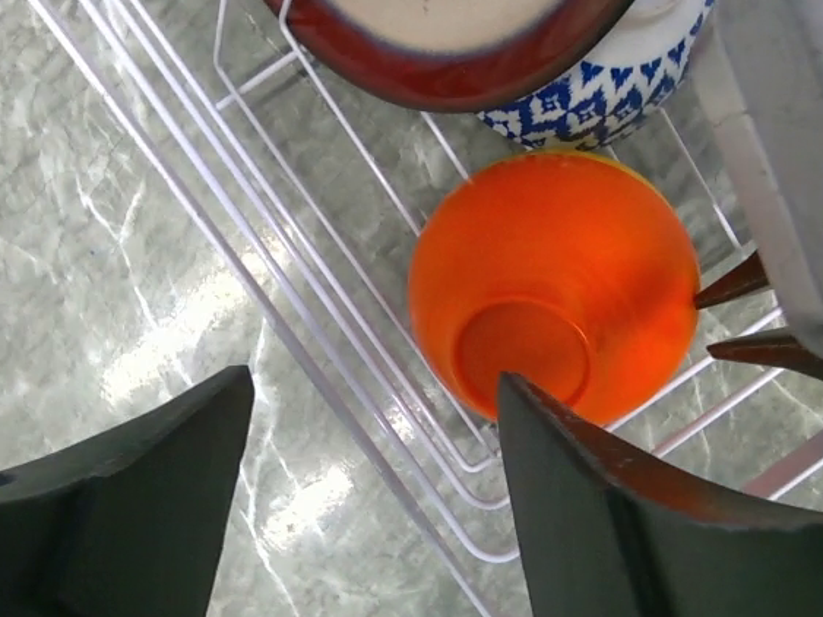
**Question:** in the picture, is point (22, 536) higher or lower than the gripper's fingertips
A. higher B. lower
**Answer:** B.

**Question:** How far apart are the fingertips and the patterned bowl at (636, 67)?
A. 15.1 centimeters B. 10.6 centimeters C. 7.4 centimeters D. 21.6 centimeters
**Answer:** A.

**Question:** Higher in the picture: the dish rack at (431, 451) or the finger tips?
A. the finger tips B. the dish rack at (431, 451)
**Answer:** A.

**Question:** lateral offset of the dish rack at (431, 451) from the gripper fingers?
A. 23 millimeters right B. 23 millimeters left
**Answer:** A.

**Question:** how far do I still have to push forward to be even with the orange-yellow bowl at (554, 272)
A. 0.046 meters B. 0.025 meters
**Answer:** A.

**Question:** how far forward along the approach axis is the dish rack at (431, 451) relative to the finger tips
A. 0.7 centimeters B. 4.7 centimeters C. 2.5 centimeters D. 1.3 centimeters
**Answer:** B.

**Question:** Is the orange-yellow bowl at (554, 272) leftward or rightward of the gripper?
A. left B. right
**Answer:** B.

